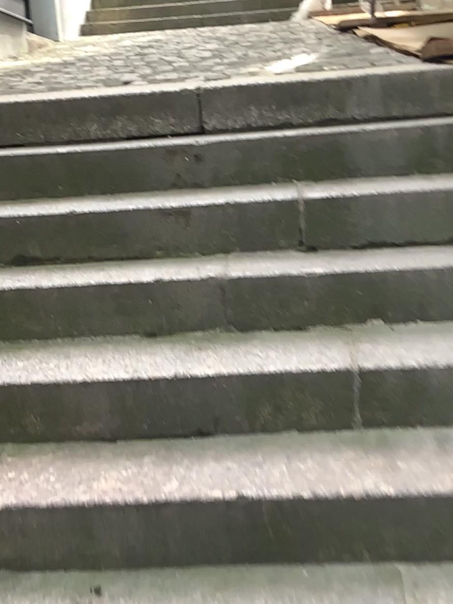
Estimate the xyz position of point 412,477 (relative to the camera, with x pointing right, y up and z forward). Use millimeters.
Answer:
(386, -364, 1744)

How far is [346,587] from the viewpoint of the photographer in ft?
5.41

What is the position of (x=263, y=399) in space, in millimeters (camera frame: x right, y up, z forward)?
(89, -231, 1987)

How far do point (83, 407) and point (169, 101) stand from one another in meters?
1.38

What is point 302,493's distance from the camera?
1722mm

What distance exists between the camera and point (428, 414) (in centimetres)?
195

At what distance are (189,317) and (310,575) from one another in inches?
32.1

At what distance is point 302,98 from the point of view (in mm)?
2928

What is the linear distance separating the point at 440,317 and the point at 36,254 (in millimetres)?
1207

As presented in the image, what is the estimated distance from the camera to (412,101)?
2917mm

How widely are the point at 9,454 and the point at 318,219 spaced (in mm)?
1122

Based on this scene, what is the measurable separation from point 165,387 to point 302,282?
500mm

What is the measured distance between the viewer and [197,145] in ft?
9.54

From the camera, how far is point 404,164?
2708mm

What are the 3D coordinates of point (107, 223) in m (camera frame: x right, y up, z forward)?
(-0.37, 0.25, 2.60)

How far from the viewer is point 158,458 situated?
190cm

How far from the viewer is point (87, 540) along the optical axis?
70.3 inches
